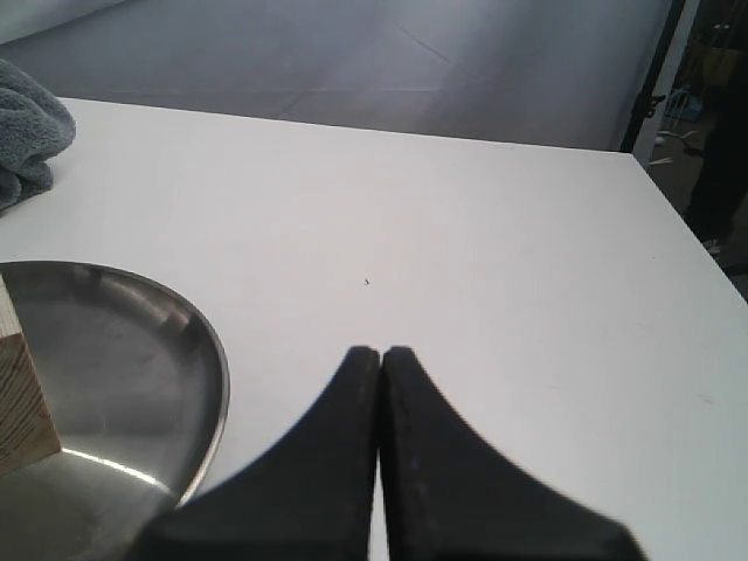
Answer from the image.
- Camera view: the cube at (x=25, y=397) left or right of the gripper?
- left
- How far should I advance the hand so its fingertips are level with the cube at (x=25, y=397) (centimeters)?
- 12.5 cm
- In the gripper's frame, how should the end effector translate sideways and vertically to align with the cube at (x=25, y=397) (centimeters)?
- left 15.7 cm, then down 7.8 cm
